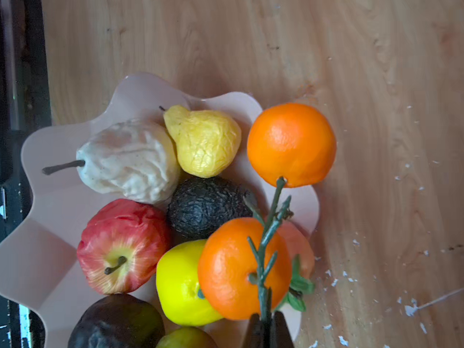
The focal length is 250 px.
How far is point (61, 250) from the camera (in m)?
0.219
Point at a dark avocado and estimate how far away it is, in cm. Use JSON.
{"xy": [207, 202], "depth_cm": 19.9}
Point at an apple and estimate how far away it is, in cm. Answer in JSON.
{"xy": [125, 237], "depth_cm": 18.5}
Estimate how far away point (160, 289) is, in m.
0.175
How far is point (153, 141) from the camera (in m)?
0.184
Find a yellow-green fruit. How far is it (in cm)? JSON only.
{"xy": [188, 310], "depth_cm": 16.8}
